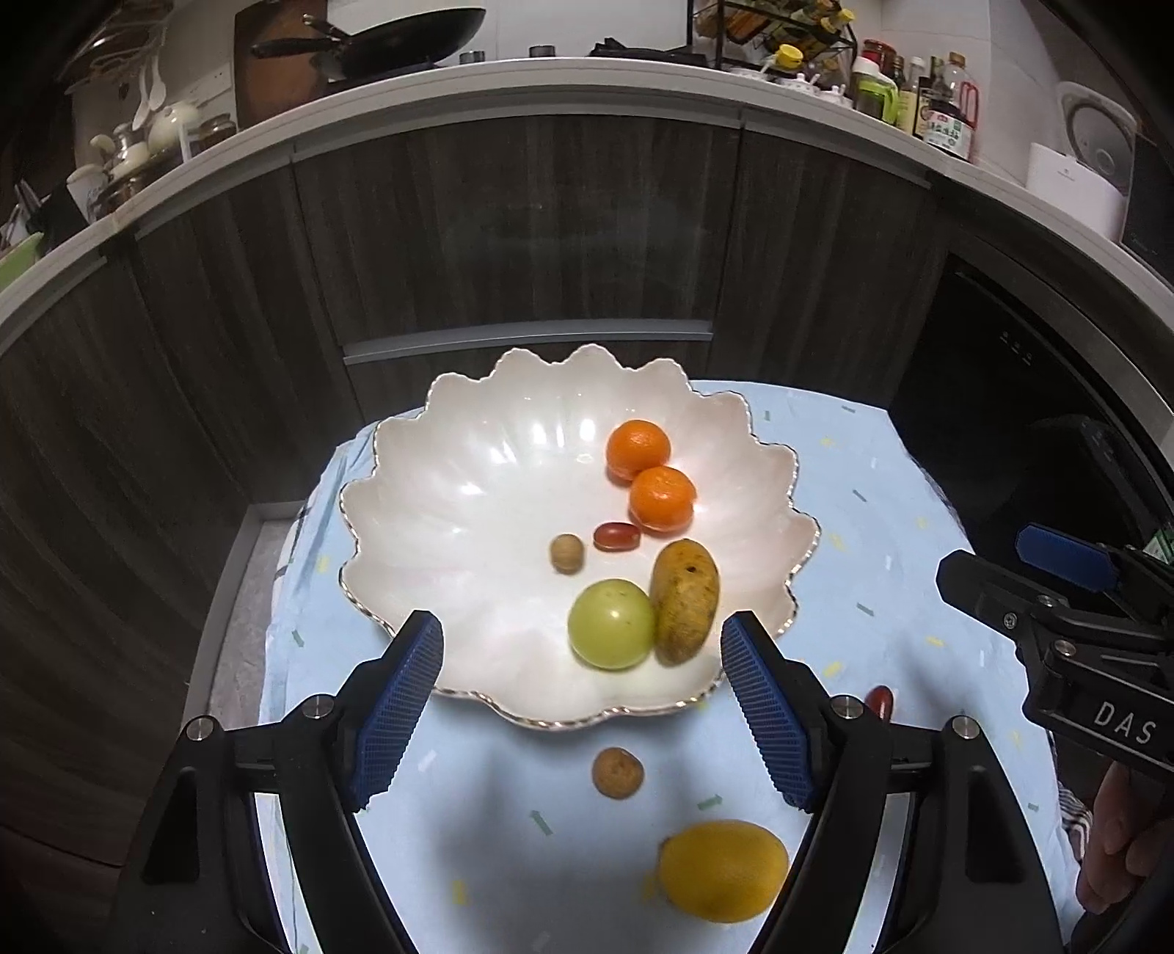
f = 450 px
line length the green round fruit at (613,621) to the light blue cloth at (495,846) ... 13.7 cm
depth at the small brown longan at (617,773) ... 19.2 cm
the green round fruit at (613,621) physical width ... 4.5 cm
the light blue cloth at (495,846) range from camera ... 17.8 cm
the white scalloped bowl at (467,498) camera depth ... 31.9 cm
